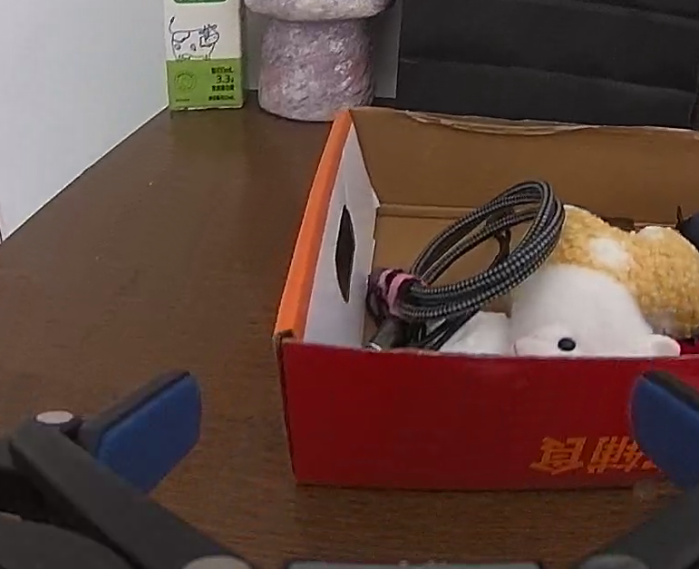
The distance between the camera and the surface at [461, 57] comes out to 0.528 metres.
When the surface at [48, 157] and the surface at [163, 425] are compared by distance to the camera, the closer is the surface at [163, 425].
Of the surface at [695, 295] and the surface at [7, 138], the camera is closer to the surface at [695, 295].
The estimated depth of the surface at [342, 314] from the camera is 0.286 metres.
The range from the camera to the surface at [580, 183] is 0.408 metres.
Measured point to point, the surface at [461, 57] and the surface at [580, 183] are 0.180 metres apart.
